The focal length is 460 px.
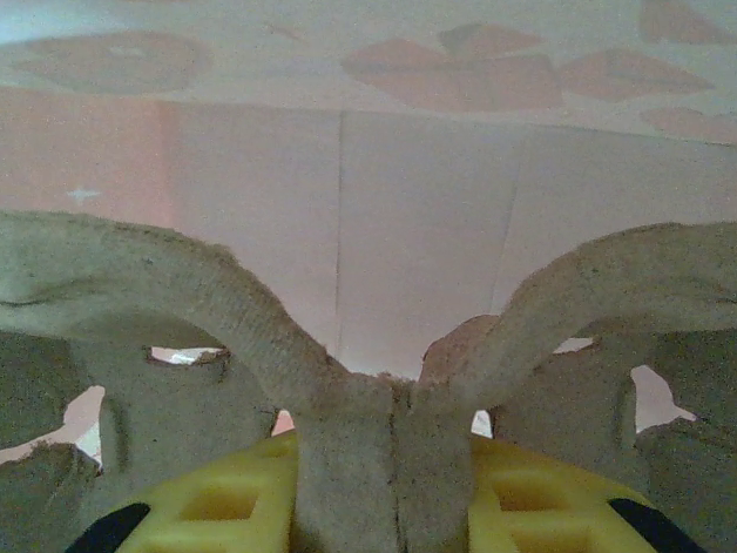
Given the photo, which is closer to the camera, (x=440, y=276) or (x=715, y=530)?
(x=715, y=530)

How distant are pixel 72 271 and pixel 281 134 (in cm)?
11.8

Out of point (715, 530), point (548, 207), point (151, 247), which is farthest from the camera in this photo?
point (548, 207)

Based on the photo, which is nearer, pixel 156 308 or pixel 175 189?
pixel 156 308

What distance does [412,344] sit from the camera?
185 mm

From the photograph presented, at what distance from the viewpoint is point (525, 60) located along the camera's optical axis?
14.8 cm

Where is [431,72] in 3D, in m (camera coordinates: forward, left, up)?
(0.152, -0.021, 0.068)

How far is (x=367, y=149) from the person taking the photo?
164mm

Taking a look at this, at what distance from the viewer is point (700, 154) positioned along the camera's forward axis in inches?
5.84

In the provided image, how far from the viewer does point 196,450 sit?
0.319 feet

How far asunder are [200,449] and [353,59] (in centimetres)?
12.2

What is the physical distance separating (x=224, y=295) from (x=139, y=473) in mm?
66

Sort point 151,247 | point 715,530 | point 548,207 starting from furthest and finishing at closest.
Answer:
point 548,207 > point 715,530 > point 151,247

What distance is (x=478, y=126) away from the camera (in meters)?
0.155

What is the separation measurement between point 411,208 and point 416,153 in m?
0.020

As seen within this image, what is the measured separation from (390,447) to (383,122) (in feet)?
0.410

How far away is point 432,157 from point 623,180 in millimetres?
65

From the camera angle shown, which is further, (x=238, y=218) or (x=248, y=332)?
(x=238, y=218)

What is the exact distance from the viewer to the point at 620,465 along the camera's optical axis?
9.6cm

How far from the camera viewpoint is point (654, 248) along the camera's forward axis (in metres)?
0.062

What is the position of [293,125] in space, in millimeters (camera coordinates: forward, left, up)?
(165, 27, 55)

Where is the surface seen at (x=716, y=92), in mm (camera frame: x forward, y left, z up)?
(142, -110, 58)

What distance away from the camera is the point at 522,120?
15.2cm
